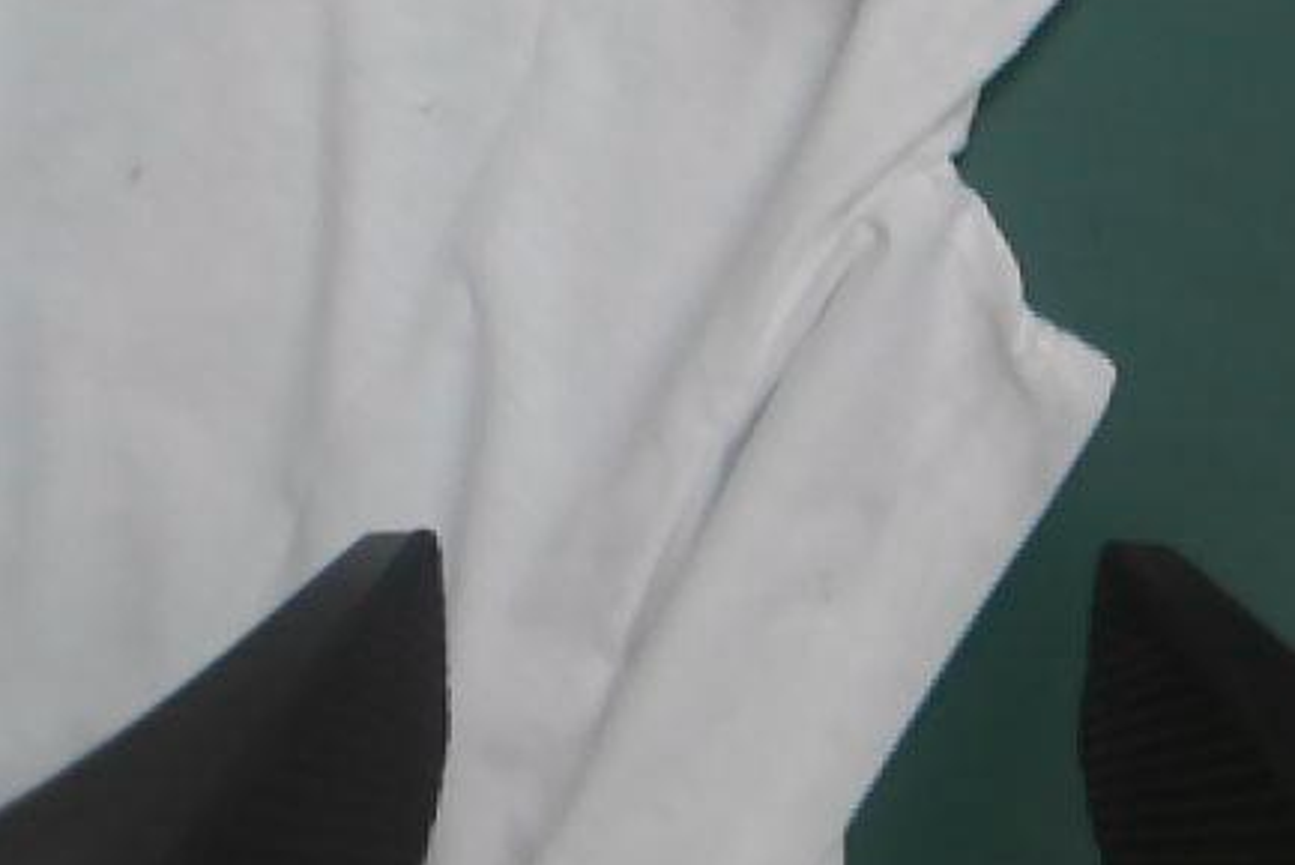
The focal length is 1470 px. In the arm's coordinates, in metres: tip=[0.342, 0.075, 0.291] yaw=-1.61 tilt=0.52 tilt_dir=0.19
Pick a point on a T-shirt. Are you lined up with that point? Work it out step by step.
T-shirt: at (249, 55)
Going straight down, the gripper lands at: (872, 538)
Error right in the image: about -0.155 m
Error up in the image: about 0.114 m
Image right, in the arm's axes = (cos(yaw), sin(yaw)) = (cos(-1.61), sin(-1.61)) = (-0.039, -0.999)
Image up, in the arm's axes = (-sin(yaw), cos(yaw)) = (0.999, -0.039)
Move = error right * image right + error up * image up = -0.155 * (-0.039, -0.999) + 0.114 * (0.999, -0.039) = (0.120, 0.150) m
New position = tip + move = (0.342, 0.075) + (0.120, 0.150) = (0.462, 0.225) m
Distance to move = sqrt(0.120^2 + 0.150^2) = 0.192 m
Lined up (within 0.02 m)? 0.192 >= 0.02, so no
